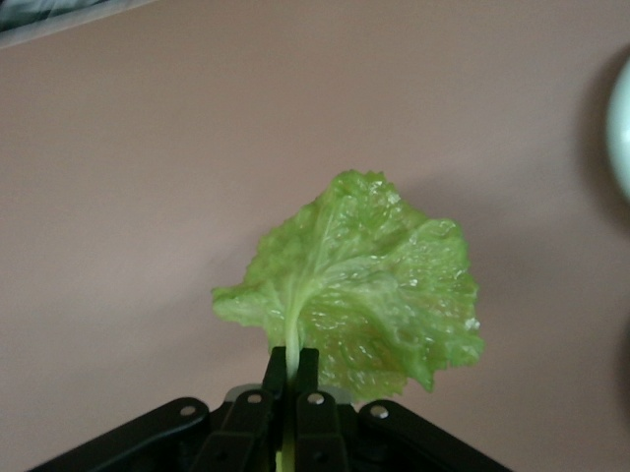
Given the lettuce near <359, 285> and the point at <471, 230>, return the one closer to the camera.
lettuce near <359, 285>
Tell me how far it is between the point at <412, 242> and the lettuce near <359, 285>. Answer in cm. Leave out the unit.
3.2
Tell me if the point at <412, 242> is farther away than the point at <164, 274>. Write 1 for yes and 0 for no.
0
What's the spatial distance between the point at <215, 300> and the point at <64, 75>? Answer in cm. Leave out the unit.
30.7
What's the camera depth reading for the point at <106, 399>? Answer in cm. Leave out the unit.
34.6
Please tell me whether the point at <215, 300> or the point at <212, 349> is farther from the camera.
point at <212, 349>
